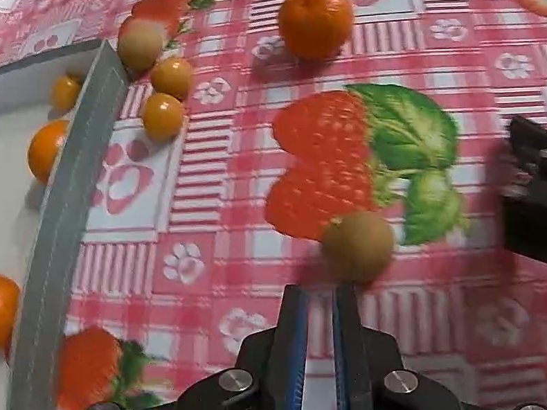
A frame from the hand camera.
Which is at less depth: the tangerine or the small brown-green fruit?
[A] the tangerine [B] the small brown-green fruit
B

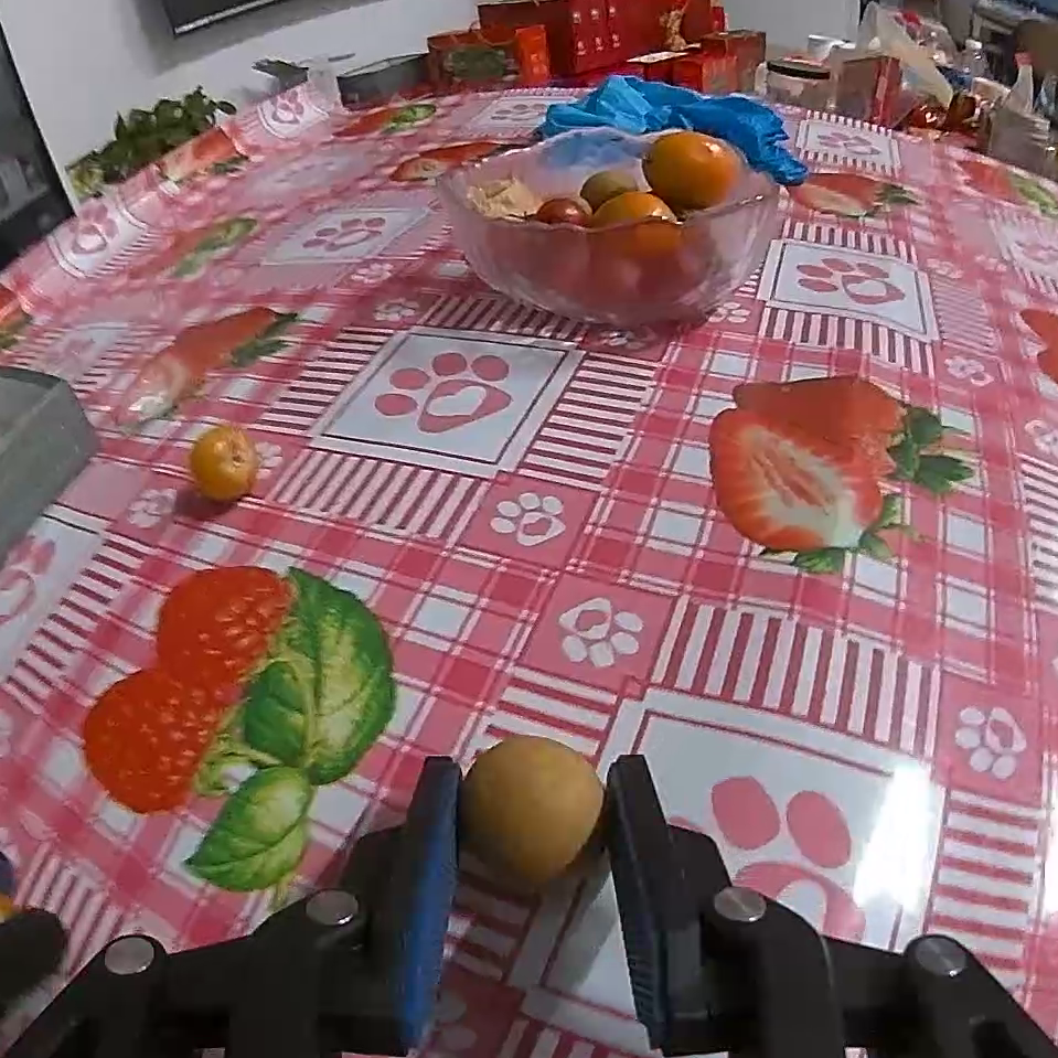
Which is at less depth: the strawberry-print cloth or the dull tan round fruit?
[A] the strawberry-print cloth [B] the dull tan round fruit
B

